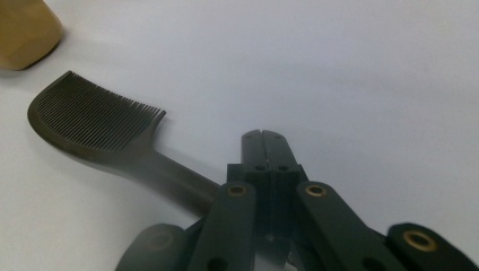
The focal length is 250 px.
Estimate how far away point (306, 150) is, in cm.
14.1
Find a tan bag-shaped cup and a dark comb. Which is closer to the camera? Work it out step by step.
Tan bag-shaped cup: pixel (31, 25), depth ≈ 19.0 cm
Dark comb: pixel (98, 125), depth ≈ 16.0 cm
Compare the depths: 16.0 < 19.0
Closer to the camera: dark comb
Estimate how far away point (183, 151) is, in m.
0.15
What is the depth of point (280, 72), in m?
0.17
